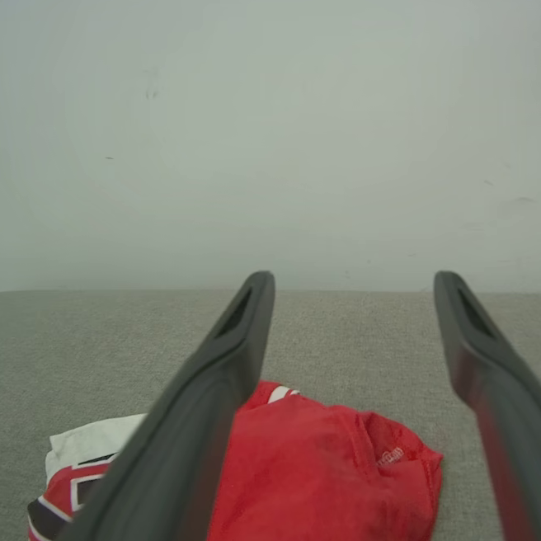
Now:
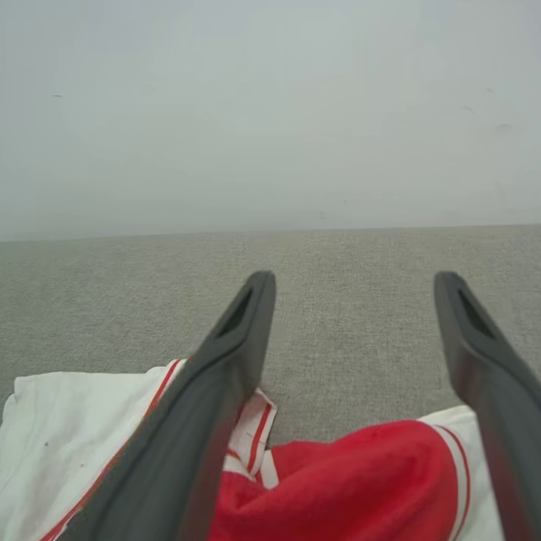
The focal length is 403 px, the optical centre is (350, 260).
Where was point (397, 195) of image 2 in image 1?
[417, 257]
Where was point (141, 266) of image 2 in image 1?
[177, 323]
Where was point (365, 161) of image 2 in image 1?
[388, 225]
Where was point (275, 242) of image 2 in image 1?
[302, 303]
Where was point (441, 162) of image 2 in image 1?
[460, 229]
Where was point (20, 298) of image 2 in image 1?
[64, 350]
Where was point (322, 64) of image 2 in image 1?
[351, 139]
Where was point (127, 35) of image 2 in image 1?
[176, 108]
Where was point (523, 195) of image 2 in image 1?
[538, 261]
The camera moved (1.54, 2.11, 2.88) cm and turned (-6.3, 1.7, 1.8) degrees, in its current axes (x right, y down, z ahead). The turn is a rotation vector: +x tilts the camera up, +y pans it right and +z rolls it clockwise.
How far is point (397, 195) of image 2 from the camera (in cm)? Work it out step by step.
Match in image 1: (417, 257)
Lens distortion: small
With the camera's turn undone = (417, 257) rotated by (6.3, -1.7, -1.8) degrees = (404, 211)
Shift in y = 211 - 195 = 16 px
Pixels from centre = 211 - 260 = -49 px
Depth = (focal length * move down - pixels from centre * move ahead) / shift = (403 * 2.11 - (-49) * 2.88) / 16 = (850.33 - (-141.12)) / 16 = 991.45 / 16 = 62.0 cm
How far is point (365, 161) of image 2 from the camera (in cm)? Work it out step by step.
Match in image 1: (388, 225)
Lens distortion: small
With the camera's turn undone = (388, 225) rotated by (6.3, -1.7, -1.8) degrees = (375, 179)
Shift in y = 179 - 161 = 18 px
Pixels from centre = 179 - 260 = -81 px
Depth = (focal length * move down - pixels from centre * move ahead) / shift = (403 * 2.11 - (-81) * 2.88) / 18 = (850.33 - (-233.28)) / 18 = 1083.61 / 18 = 60.2 cm
